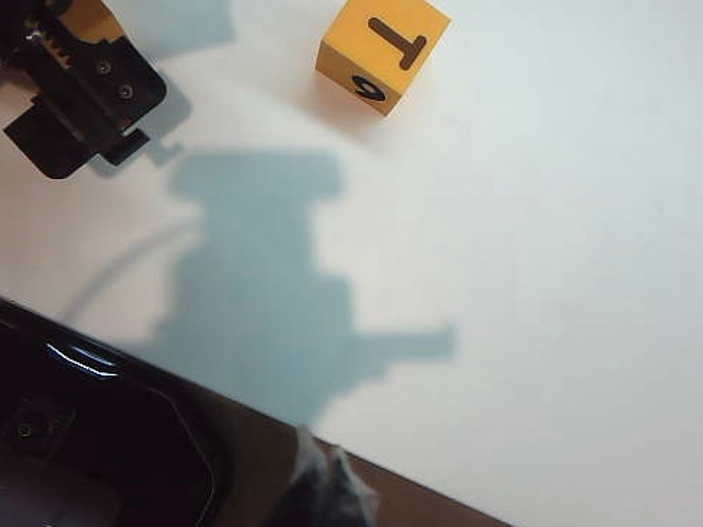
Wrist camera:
<question>I need the distance from the fingertips to the yellow cube at [386, 31].</question>
<answer>28.1 cm</answer>
